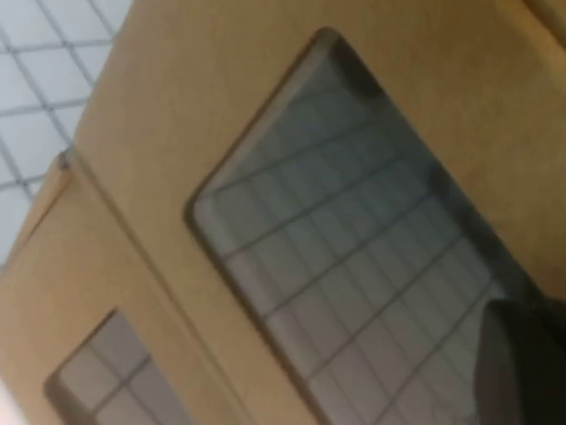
What's the distance from my viewpoint to the point at (130, 67) (m)? Answer in JSON.
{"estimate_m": 0.18}

Need to know the nearer one: the point at (263, 329) or the point at (484, 8). Answer in JSON.
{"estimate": "point at (484, 8)"}

how about the point at (119, 377), is it farther than 0.1 meters from the camera
Answer in JSON.
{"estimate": true}

Depth reading at the point at (474, 174) (m)? Answer in JSON.
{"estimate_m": 0.12}

does the camera sit more than 0.27 meters from the point at (186, 374)
Answer in JSON.
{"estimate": false}

What distance separates the point at (294, 417) from the point at (263, 329) (m)? Answer in JSON.
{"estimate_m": 0.03}

Does the gap between the lens and the point at (294, 417) exceed 0.09 meters? Answer in JSON.
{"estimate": true}

